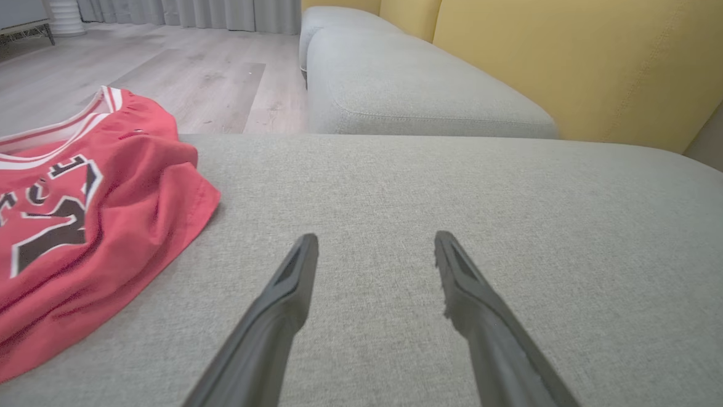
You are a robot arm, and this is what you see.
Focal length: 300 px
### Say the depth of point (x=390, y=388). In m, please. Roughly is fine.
I'd say 0.15 m.

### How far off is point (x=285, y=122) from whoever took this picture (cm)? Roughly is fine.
The depth is 137 cm.

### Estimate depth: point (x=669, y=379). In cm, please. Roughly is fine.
Roughly 16 cm from the viewpoint.

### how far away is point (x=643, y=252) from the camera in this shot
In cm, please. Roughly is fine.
Maybe 24 cm.

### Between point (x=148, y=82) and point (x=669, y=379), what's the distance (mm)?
It comes to 2115 mm.

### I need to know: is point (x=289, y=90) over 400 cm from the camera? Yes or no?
No.

